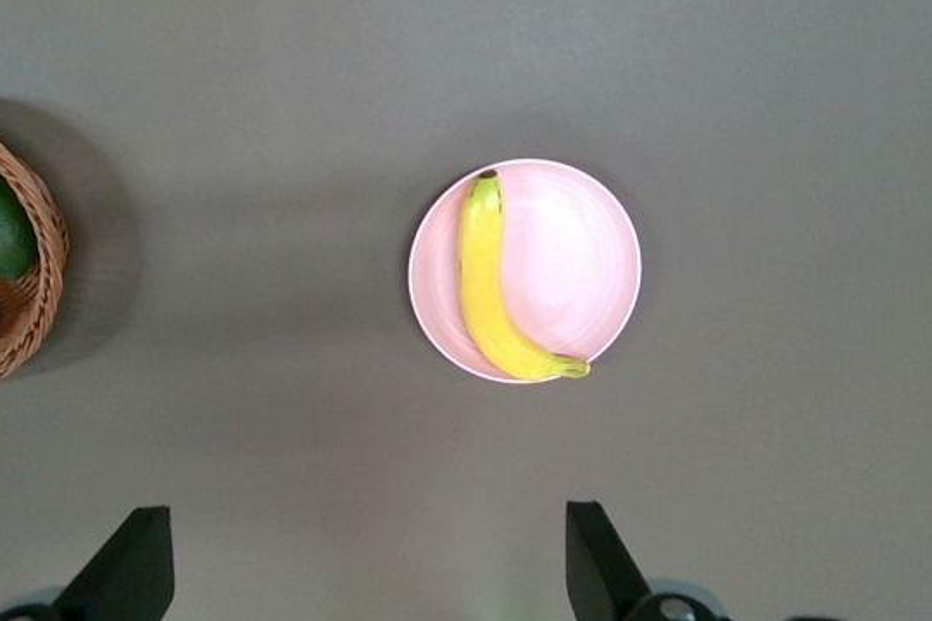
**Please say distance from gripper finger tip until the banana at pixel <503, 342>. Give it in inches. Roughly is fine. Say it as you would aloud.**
Seventeen inches

